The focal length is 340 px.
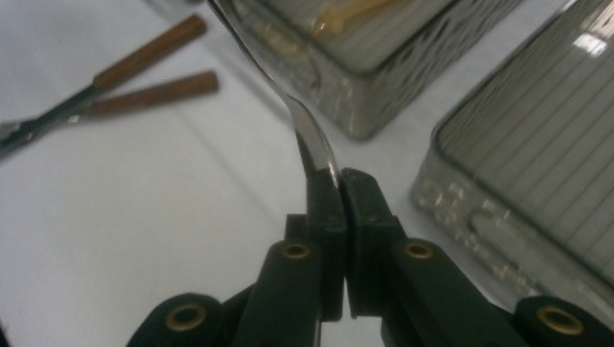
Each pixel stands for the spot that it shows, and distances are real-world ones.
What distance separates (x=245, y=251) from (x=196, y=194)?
0.05 m

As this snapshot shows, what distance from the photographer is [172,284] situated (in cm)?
20.8

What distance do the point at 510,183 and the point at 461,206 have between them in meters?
0.07

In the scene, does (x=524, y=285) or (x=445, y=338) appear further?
(x=524, y=285)

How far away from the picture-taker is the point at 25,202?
0.24 meters

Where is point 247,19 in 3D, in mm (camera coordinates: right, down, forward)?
(-38, -99, 215)

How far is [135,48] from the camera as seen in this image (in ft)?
0.91

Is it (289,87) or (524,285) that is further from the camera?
(289,87)

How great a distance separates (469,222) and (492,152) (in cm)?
7.2

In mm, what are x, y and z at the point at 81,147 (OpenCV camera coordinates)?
(-169, -19, 251)

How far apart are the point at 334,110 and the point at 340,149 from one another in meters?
0.03

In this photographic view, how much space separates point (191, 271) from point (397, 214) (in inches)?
5.21

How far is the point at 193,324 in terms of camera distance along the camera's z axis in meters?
0.06

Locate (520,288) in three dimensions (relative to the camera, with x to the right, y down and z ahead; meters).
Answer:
(0.107, 0.058, 0.168)

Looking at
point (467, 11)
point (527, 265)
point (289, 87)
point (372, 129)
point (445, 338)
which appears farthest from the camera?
point (289, 87)

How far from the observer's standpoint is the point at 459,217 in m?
0.16

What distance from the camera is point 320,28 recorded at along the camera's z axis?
24.6 cm

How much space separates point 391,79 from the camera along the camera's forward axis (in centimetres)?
17.2

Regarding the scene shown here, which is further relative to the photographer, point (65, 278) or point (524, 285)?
point (65, 278)

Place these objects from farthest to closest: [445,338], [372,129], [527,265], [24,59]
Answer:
[24,59]
[372,129]
[527,265]
[445,338]

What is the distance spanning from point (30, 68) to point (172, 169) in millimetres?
174

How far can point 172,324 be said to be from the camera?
0.06 m

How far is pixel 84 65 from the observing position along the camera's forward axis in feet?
0.91
